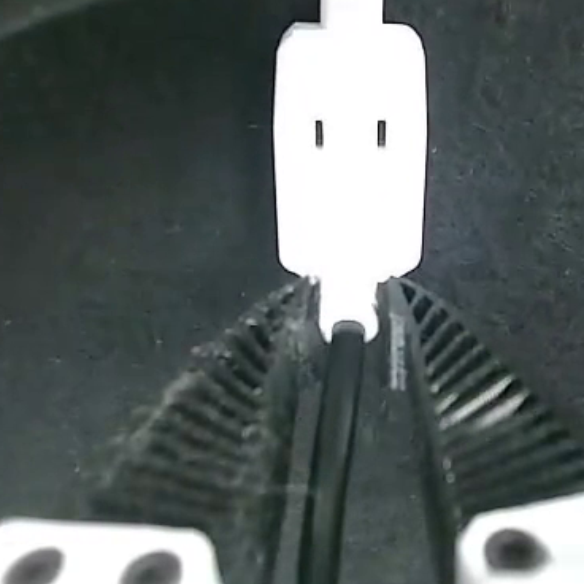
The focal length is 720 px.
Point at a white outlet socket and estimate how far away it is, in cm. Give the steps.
Location: (351, 143)
Edge pixels: (275, 165), (426, 165)
Size in pixels = 426 - 275 = 151 px
Real size: about 2.9 cm
Distance = focal length * real size / size in pixels = 720 * 2.9 / 151 = 13.8 cm
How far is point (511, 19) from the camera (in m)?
0.149
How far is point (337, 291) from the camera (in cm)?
13.5
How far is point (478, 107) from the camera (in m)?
0.156
